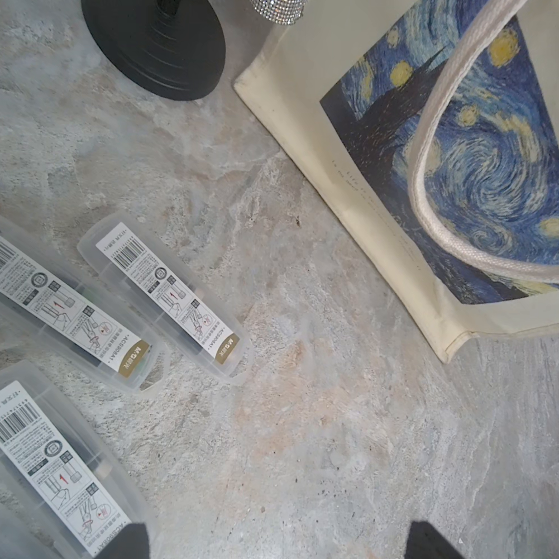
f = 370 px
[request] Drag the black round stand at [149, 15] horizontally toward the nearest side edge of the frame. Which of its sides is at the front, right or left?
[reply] left
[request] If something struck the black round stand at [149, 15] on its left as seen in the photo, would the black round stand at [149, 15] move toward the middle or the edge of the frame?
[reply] the middle
